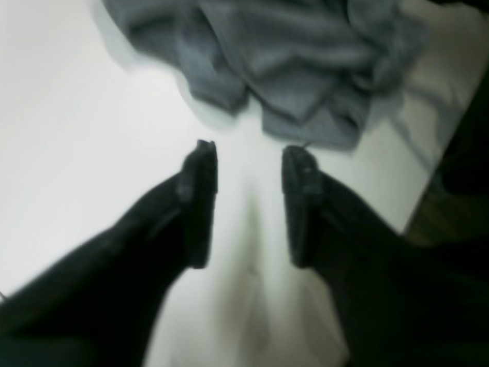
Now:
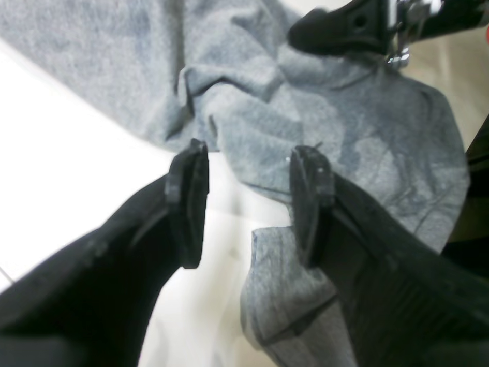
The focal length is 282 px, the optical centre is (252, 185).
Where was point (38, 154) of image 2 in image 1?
[28, 168]
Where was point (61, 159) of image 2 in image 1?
[50, 171]
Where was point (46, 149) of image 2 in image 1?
[36, 163]
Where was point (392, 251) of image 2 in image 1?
on the gripper
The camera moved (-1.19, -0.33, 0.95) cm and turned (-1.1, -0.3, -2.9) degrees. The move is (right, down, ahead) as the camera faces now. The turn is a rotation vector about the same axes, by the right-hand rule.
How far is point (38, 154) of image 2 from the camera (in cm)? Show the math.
In image 1: (28, 168)
Lens distortion: small
Corrected for the turn = (28, 168) rotated by (1.1, 0.3, 2.9) degrees = (31, 151)
Disparity in x = 31 − 38 = -7 px, too small to triangulate
Estimated depth ≈ 18.4 cm
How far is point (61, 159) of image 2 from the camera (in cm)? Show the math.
In image 1: (50, 171)
Lens distortion: small
Corrected for the turn = (50, 171) rotated by (1.1, 0.3, 2.9) degrees = (53, 155)
Disparity in x = 53 − 61 = -8 px, too small to triangulate
Estimated depth ≈ 18.8 cm
